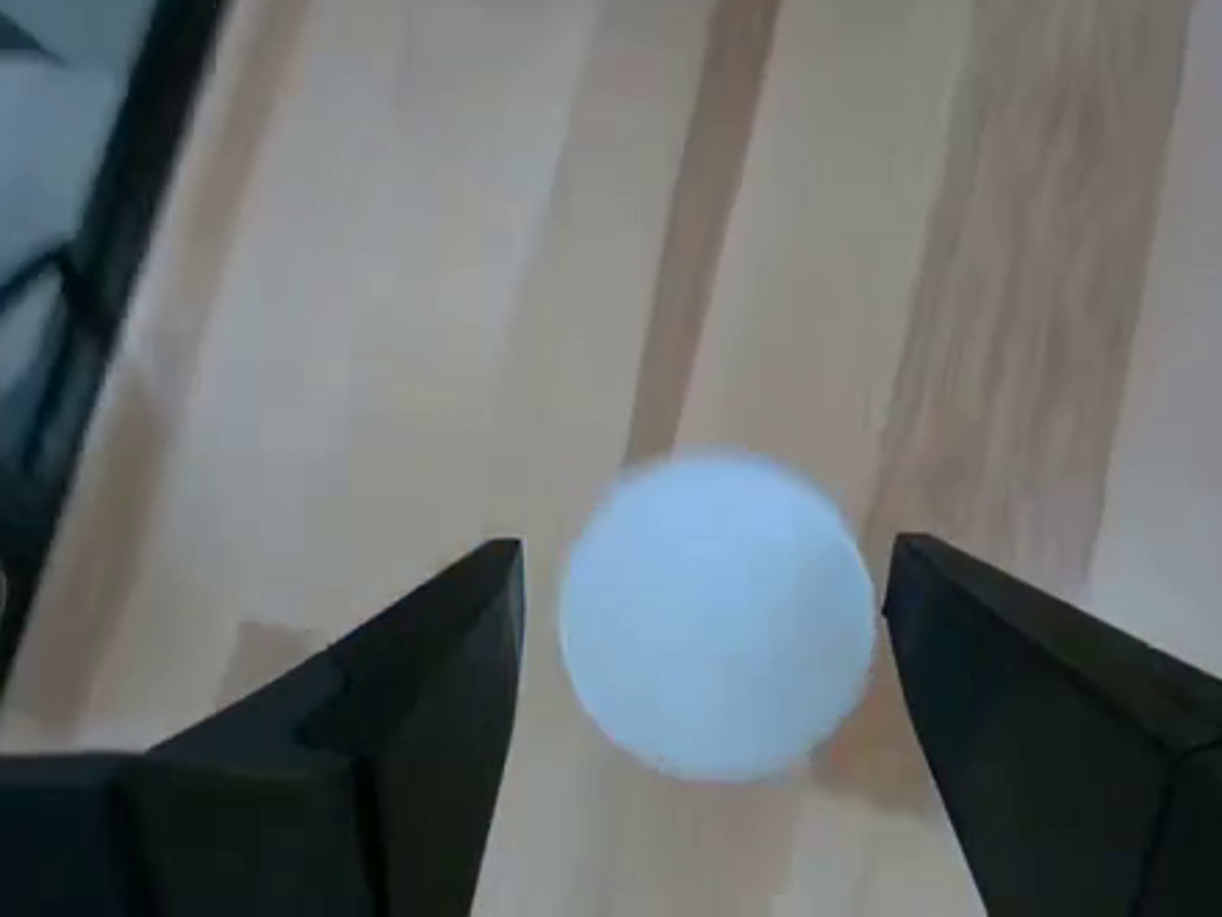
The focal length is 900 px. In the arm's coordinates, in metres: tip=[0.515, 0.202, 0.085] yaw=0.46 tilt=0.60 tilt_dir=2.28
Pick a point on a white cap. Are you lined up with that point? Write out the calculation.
White cap: at (719, 610)
Where the gripper would land if lowered vertically: (714, 572)
Offset right in the image ≈ 0.001 m
Offset up in the image ≈ -0.005 m
Image right, in the arm's axes = (cos(yaw), sin(yaw)) = (cos(0.46), sin(0.46)) = (0.896, 0.444)
Image up, in the arm's axes = (-sin(yaw), cos(yaw)) = (-0.444, 0.896)
Move = offset right * image right + offset up * image up = 0.001 * (0.896, 0.444) + (-0.005) * (-0.444, 0.896) = (0.003, -0.004) m
Goal = tip + move = (0.515, 0.202) + (0.003, -0.004) = (0.518, 0.198) m
Distance to move = sqrt(0.003^2 + (-0.004)^2) = 0.005 m
Lined up (within 0.02 m)? 0.005 < 0.02, so yes
